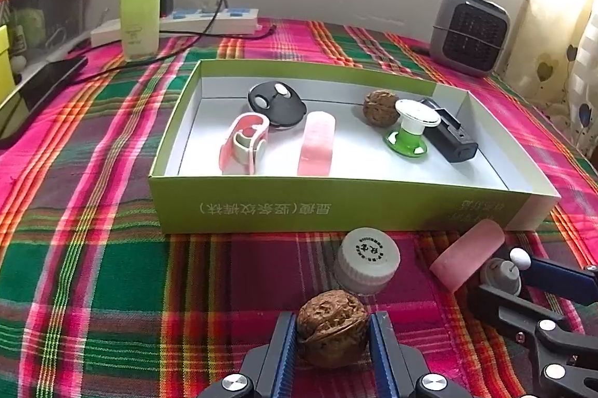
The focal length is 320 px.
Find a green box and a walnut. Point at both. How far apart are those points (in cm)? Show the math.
Green box: at (197, 202), depth: about 12.9 cm
Walnut: at (333, 319), depth: about 10.9 cm
Gap in the image plane: about 7.3 cm
Depth gap = 12.9 - 10.9 = 2.0 cm
Total distance = sqrt(gap in the image plane^2 + depth gap^2) = sqrt(7.3^2 + 2.0^2) = 7.6 cm
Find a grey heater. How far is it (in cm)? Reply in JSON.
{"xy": [472, 28], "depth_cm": 36.9}
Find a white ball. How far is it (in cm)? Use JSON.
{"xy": [519, 255], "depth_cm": 13.8}
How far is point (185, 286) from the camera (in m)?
0.13
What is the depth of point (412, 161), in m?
0.22
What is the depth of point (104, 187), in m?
0.15
